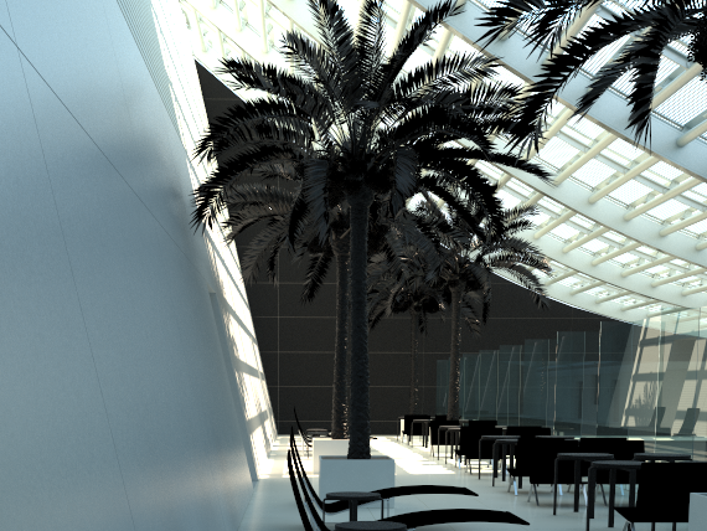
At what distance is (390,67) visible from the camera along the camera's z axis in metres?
14.5

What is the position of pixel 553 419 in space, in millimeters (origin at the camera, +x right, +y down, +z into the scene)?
(4114, 3105, 22287)

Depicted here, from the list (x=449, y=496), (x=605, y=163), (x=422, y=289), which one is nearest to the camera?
(x=449, y=496)

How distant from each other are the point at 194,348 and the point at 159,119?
4.17m

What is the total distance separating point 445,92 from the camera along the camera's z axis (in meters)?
13.9

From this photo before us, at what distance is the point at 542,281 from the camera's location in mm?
39687

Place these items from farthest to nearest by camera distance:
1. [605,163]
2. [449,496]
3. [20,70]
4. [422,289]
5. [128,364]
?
[422,289]
[605,163]
[449,496]
[128,364]
[20,70]

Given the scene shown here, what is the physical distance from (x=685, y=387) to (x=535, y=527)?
356 centimetres

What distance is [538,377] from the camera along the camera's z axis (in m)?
23.0

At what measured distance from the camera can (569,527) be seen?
40.0 ft

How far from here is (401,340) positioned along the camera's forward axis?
39717 mm

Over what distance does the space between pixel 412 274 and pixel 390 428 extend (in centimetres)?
1260

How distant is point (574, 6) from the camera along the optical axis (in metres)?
9.83

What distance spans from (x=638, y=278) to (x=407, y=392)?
9.66m

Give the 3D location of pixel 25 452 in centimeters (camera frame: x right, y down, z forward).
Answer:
(-115, 63, 370)

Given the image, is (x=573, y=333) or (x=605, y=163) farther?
(x=605, y=163)

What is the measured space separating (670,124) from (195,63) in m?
22.3

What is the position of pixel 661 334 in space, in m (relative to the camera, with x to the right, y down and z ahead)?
(4.04, 0.91, 14.61)

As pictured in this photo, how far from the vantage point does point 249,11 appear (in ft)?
108

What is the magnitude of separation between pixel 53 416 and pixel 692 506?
699 centimetres

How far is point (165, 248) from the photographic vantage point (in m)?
11.2

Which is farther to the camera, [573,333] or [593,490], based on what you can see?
[573,333]

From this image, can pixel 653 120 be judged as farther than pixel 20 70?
Yes
